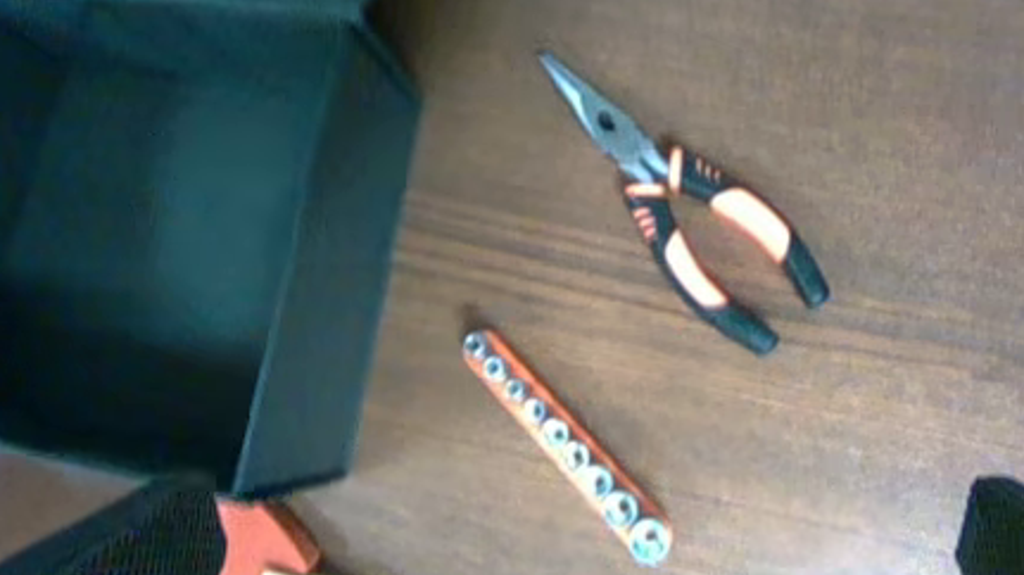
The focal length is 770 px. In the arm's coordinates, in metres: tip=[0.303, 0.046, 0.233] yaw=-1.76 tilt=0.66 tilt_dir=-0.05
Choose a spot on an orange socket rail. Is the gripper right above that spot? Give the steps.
Orange socket rail: pixel (626, 507)
Spot straight below the gripper: (652, 440)
Offset right in the image ≈ -0.010 m
Offset up in the image ≈ -0.026 m
Image right, in the arm's axes = (cos(yaw), sin(yaw)) = (cos(-1.76), sin(-1.76)) = (-0.188, -0.982)
Image up, in the arm's axes = (-sin(yaw), cos(yaw)) = (0.982, -0.188)
Move = offset right × image right + offset up × image up = -0.010 × (-0.188, -0.982) + (-0.026) × (0.982, -0.188) = (-0.024, 0.015) m
Goal = tip + move = (0.303, 0.046) + (-0.024, 0.015) = (0.279, 0.061) m
Length of the move = √((-0.024)² + 0.015²) = 0.028 m
Lined up (within 0.02 m)? 0.028 ≥ 0.02, so no
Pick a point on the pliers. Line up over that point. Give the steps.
Pliers: pixel (668, 174)
Spot straight below the gripper: (652, 440)
Offset right in the image ≈ 0.009 m
Offset up in the image ≈ 0.113 m
Image right, in the arm's axes = (cos(yaw), sin(yaw)) = (cos(-1.76), sin(-1.76)) = (-0.188, -0.982)
Image up, in the arm's axes = (-sin(yaw), cos(yaw)) = (0.982, -0.188)
Move = offset right × image right + offset up × image up = 0.009 × (-0.188, -0.982) + 0.113 × (0.982, -0.188) = (0.109, -0.030) m
Goal = tip + move = (0.303, 0.046) + (0.109, -0.030) = (0.412, 0.016) m
Length of the move = √(0.109² + (-0.030)²) = 0.113 m
Lined up already (within 0.02 m)? 0.113 ≥ 0.02, so no
